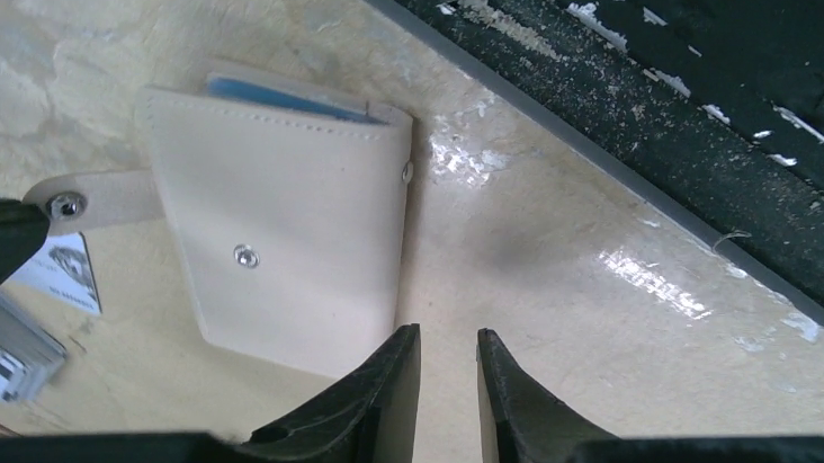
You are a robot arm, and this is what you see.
Input: How much left-right adjustment before the fingers are lined up with the card holder at (280, 231)? (Unit: inches)
Output: left: 2.1
Input: How far does the arm still need to advance before the fingertips are even with the card holder at (280, 231)? (Unit: inches) Leave out the unit.
Output: 1.1
